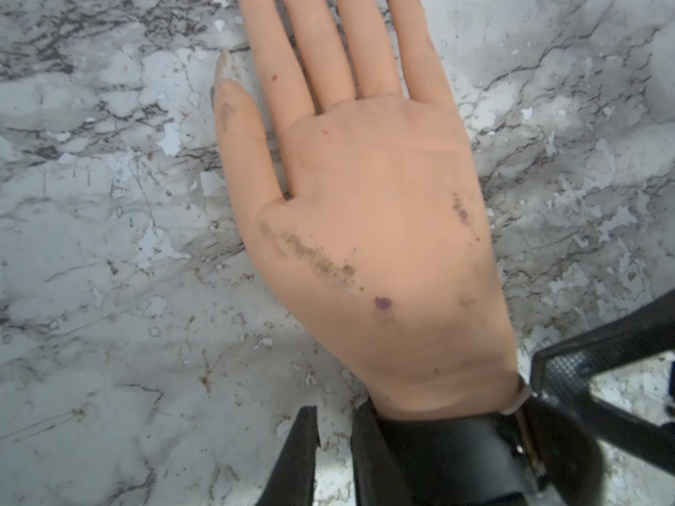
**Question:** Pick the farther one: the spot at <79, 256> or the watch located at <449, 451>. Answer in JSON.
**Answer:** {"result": "spot at <79, 256>"}

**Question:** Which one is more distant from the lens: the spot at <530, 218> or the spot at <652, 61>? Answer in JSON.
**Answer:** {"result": "spot at <652, 61>"}

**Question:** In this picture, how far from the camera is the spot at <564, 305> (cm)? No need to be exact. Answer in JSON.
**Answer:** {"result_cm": 14}

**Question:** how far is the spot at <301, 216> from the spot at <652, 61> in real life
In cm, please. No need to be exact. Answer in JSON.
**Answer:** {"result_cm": 22}

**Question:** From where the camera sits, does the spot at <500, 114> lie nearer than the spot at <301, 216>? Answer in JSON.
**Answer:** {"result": false}

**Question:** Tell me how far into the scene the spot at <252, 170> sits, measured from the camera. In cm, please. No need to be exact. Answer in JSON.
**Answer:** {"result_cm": 10}

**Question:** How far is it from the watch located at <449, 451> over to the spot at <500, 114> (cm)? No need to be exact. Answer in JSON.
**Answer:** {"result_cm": 14}

